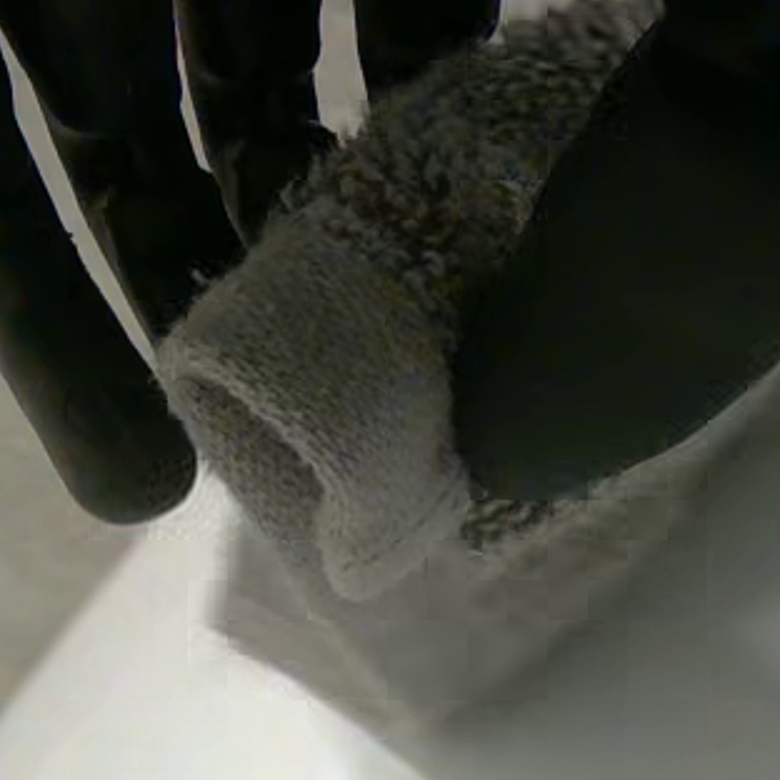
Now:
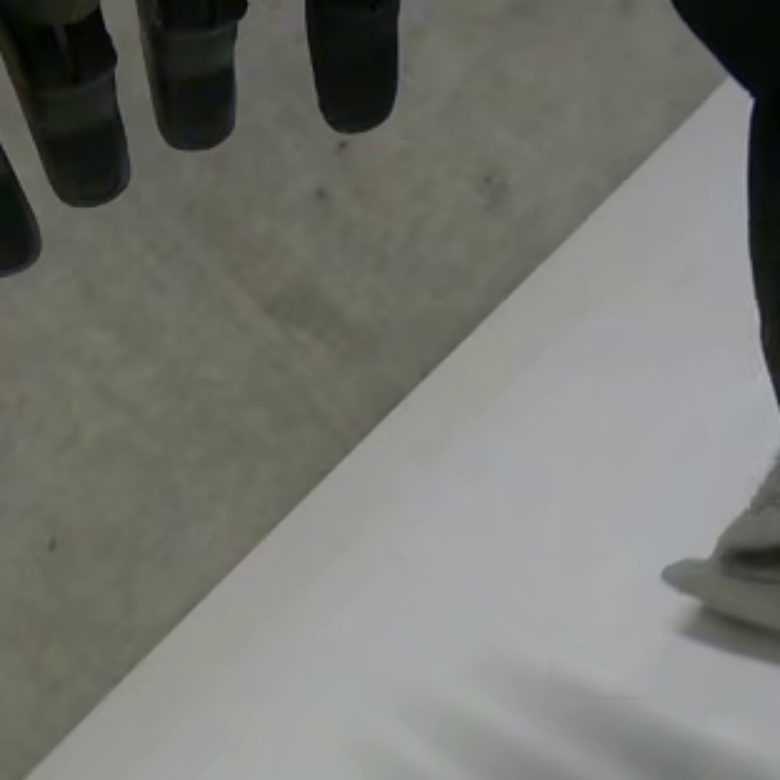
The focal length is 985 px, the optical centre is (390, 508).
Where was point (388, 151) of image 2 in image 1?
out of view
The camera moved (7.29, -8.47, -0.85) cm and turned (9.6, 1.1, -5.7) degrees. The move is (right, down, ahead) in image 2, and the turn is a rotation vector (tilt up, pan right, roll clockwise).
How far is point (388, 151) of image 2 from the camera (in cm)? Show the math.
Match in image 1: out of view, so can't triangulate
Depth by eye ≈ 72.9 cm
